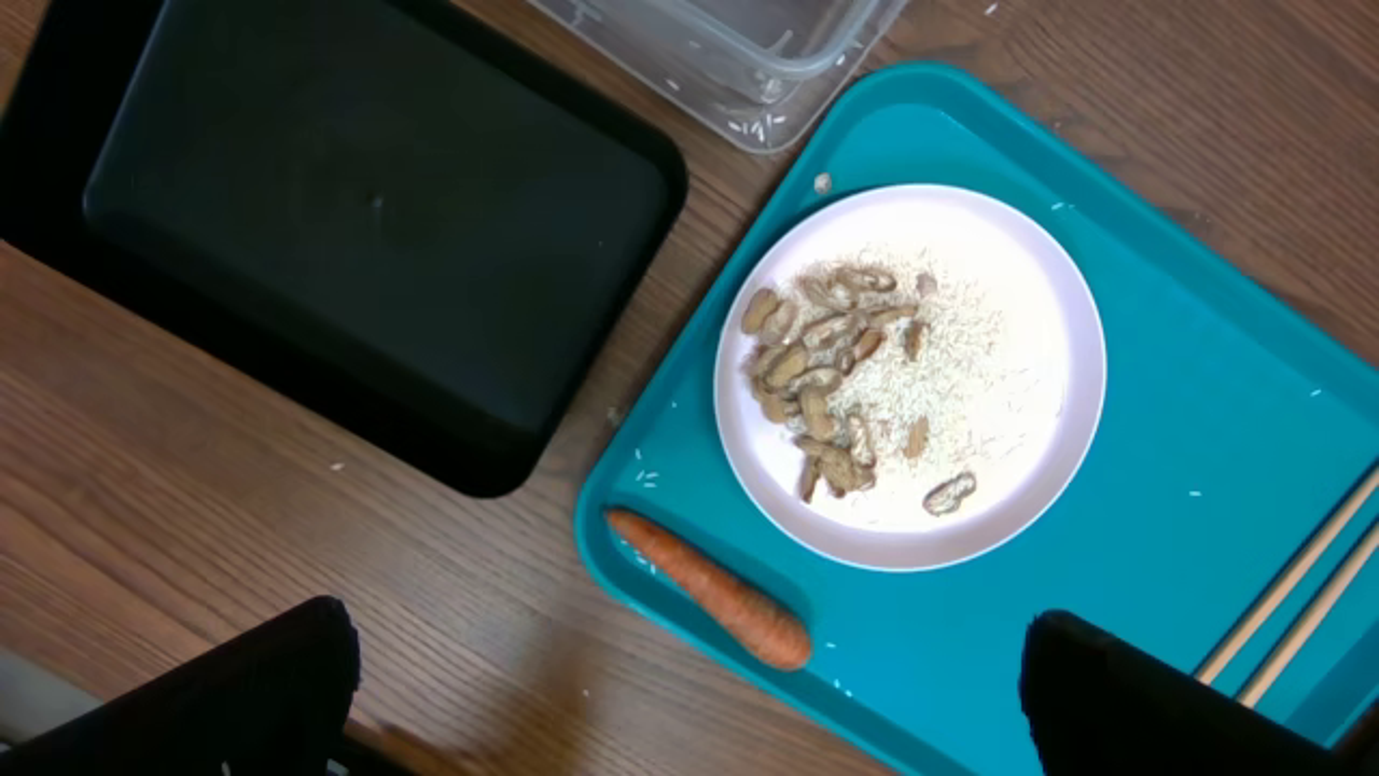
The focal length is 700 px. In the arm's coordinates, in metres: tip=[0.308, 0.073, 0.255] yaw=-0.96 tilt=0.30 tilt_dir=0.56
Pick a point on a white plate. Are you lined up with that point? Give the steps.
White plate: pixel (893, 214)
Where the gripper would land: (682, 378)
Gap right in the picture ≈ 0.100 m
Gap up in the picture ≈ 0.080 m
Picture right, in the arm's axes = (cos(yaw), sin(yaw)) = (cos(-0.96), sin(-0.96)) = (0.574, -0.819)
Picture up, in the arm's axes = (-sin(yaw), cos(yaw)) = (0.819, 0.574)
Move = gap right * picture right + gap up * picture up = 0.100 * (0.574, -0.819) + 0.080 * (0.819, 0.574) = (0.123, -0.036) m
Goal = tip + move = (0.308, 0.073) + (0.123, -0.036) = (0.431, 0.037) m
Length of the move = sqrt(0.123^2 + (-0.036)^2) = 0.128 m
Lined up (within 0.02 m)? 0.128 >= 0.02, so no
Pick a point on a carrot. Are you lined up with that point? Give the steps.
Carrot: pixel (755, 617)
Where the gripper would land: (682, 378)
Gap right in the picture ≈ 0.037 m
Gap up in the picture ≈ -0.118 m
Picture right, in the arm's axes = (cos(yaw), sin(yaw)) = (cos(-0.96), sin(-0.96)) = (0.574, -0.819)
Picture up, in the arm's axes = (-sin(yaw), cos(yaw)) = (0.819, 0.574)
Move = gap right * picture right + gap up * picture up = 0.037 * (0.574, -0.819) + (-0.118) * (0.819, 0.574) = (-0.075, -0.098) m
Goal = tip + move = (0.308, 0.073) + (-0.075, -0.098) = (0.233, -0.025) m
Length of the move = sqrt((-0.075)^2 + (-0.098)^2) = 0.123 m
Lined up (within 0.02 m)? 0.123 >= 0.02, so no
